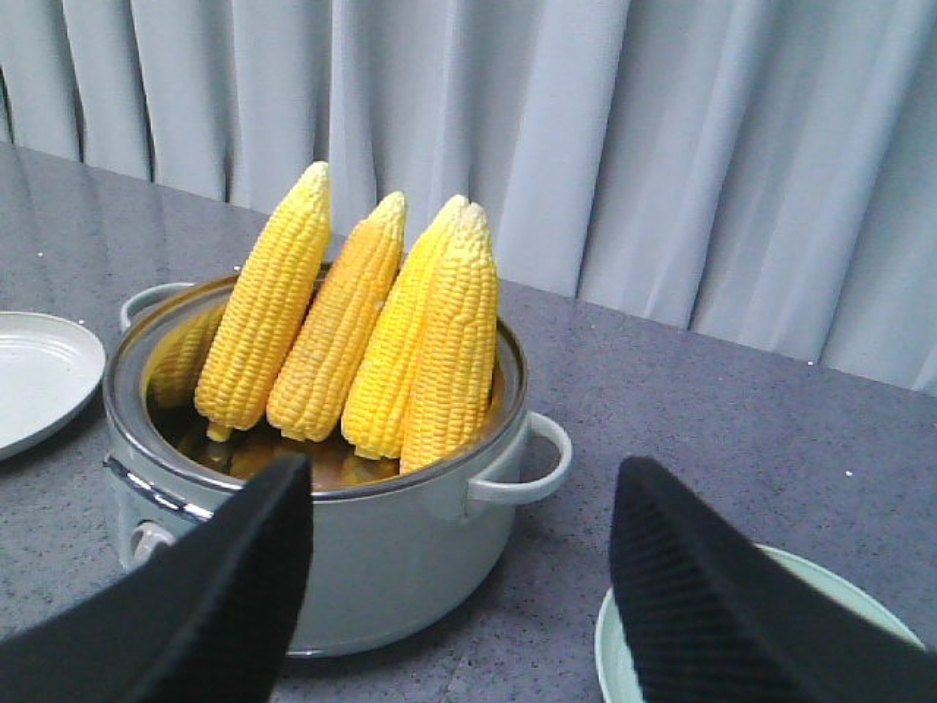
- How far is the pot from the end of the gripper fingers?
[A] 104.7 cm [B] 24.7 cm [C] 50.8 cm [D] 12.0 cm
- [B]
